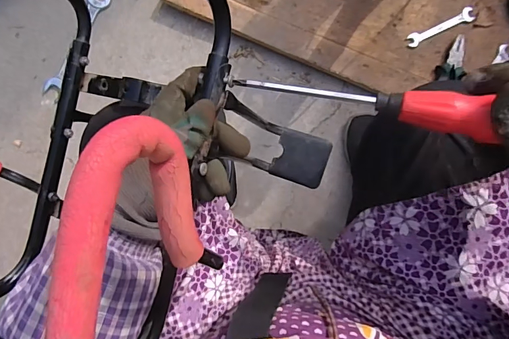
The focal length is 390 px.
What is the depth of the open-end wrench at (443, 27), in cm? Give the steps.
Opposite edges: (406, 44), (474, 11)
Physical span across the view ≈ 15.8 cm
Span in pixels = √((474 - 406)² + (44 - 11)²) = 76 px
Distance = focal length · physical span / span in pixels = 390 · 15.8 / 76 = 81.1 cm
